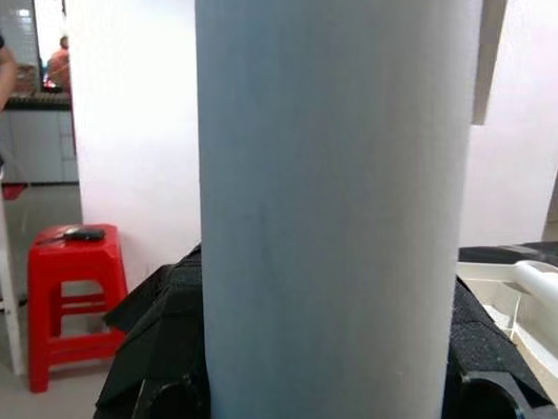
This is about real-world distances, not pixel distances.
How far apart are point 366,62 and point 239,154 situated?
0.019 m

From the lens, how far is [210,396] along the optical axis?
0.196ft

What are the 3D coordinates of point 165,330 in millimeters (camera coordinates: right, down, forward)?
(-17, 18, 63)

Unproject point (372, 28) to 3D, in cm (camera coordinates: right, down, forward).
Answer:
(1.1, -2.1, 5.1)

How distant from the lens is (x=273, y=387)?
55 millimetres

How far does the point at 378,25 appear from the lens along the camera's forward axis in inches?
2.00

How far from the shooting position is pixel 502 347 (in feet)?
0.211

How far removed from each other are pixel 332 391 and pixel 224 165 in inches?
1.27

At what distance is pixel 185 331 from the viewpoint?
0.063m

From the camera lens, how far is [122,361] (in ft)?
0.202

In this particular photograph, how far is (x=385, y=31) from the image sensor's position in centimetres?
5.1

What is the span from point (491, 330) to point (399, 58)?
0.044 meters

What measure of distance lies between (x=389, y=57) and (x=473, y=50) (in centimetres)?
1.4

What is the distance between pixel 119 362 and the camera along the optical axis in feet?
0.202

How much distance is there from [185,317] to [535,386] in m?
0.050

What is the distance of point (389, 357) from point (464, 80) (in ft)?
0.123

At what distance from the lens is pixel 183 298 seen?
0.223ft

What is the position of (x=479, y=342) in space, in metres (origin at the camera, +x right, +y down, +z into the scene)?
(0.030, 0.020, 0.064)
